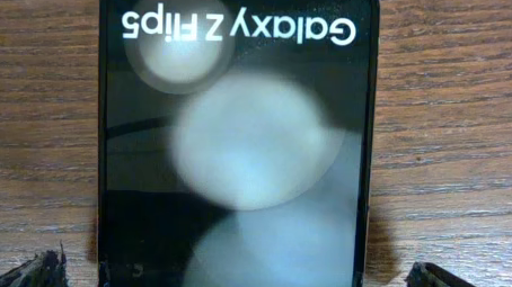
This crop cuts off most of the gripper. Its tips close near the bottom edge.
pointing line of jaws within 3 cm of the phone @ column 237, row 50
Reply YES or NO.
NO

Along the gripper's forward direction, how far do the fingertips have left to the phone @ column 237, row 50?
2.9 cm

